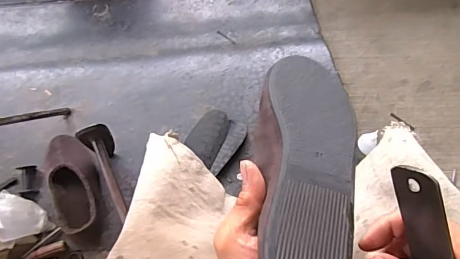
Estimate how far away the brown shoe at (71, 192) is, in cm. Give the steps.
Edge pixels: (62, 134), (83, 234)
True size across the line of sight ≈ 20.2 cm
Size in the image = √((83 − 62)² + (234 − 134)²) = 102 px
Focal length ≈ 390 px
Depth = focal length × true size / size in the image = 390 × 20.2 / 102 = 77.2 cm
